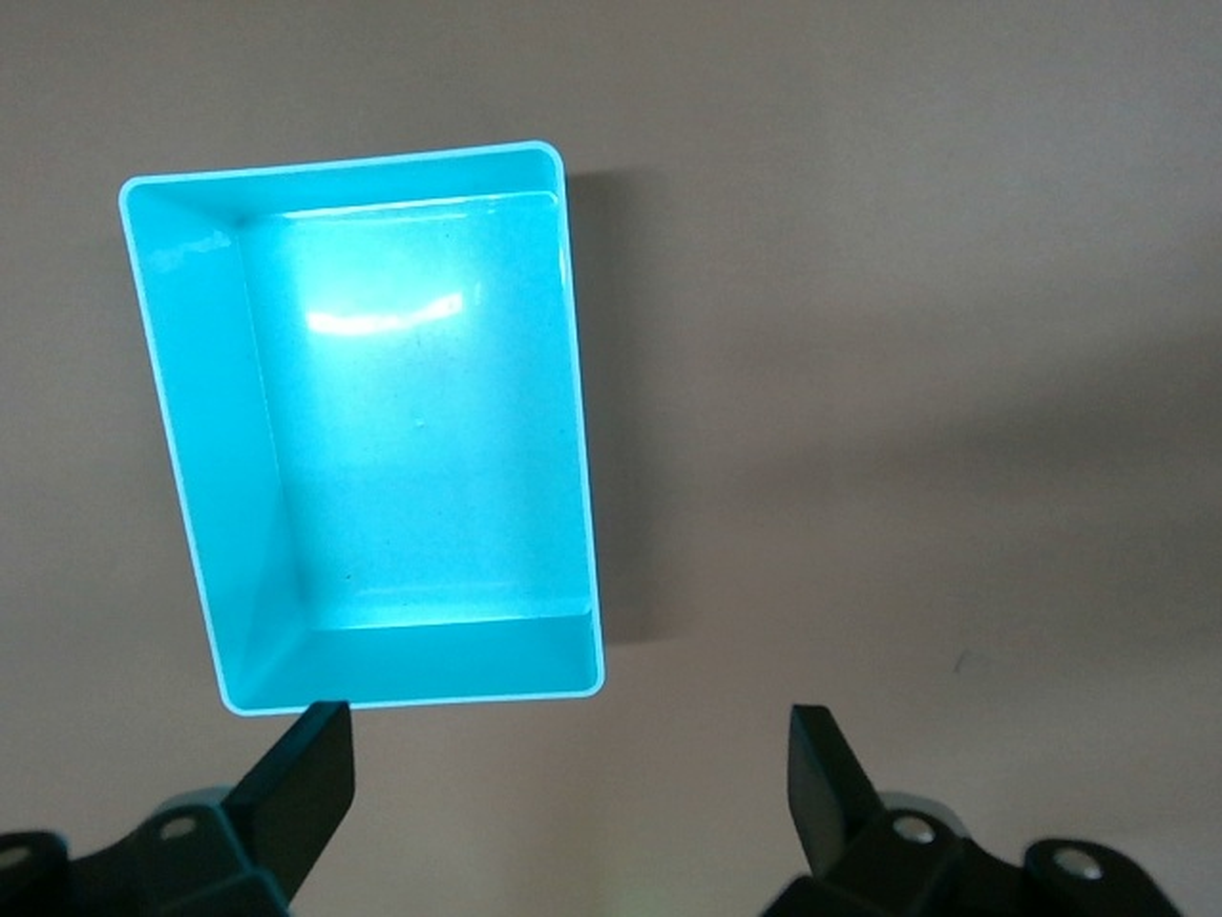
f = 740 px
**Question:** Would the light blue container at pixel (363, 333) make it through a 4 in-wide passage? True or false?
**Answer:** false

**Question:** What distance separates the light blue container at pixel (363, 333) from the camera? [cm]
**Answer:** 50.9 cm.

